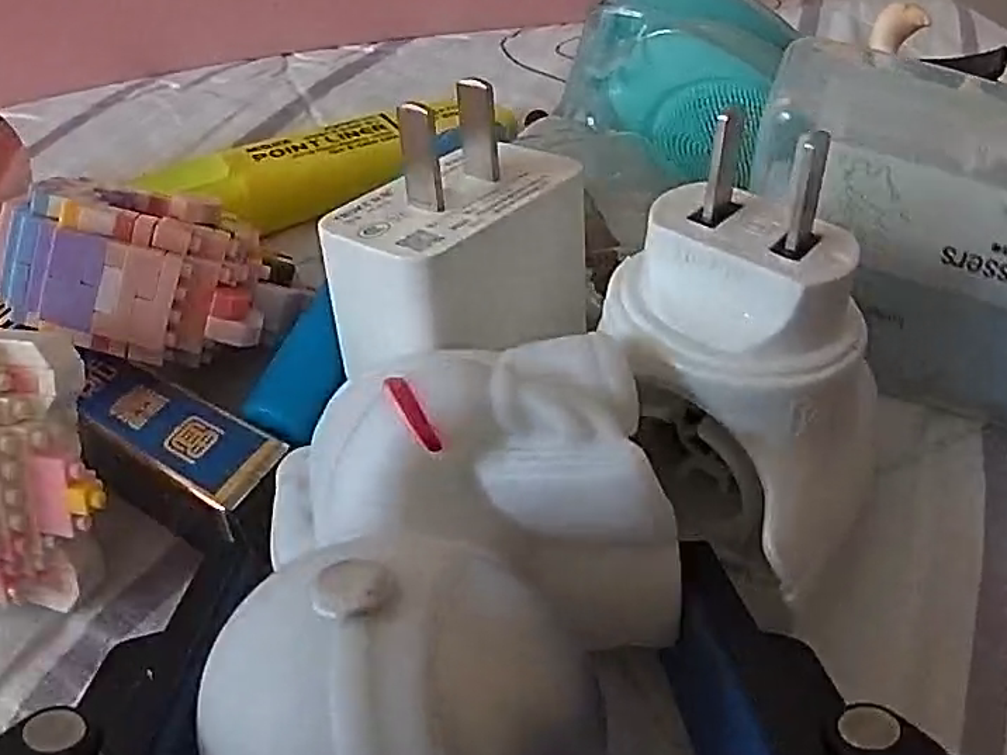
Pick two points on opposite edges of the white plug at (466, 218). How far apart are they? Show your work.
Physical size ≈ 3.8 cm
Opposite edges: (321, 246), (581, 197)
Size in the image = √((581 − 321)² + (246 − 197)²) = 265 px
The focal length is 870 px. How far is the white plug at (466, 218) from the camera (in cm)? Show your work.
Distance from the camera = focal length × physical size / size in the image = 870 × 3.8 / 265 = 12.5 cm
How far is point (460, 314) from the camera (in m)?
0.116
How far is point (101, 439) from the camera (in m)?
0.127
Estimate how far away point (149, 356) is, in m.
0.137
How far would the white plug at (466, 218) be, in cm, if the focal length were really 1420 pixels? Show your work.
Distance from the camera = focal length × physical size / size in the image = 1420 × 3.8 / 265 = 20.4 cm
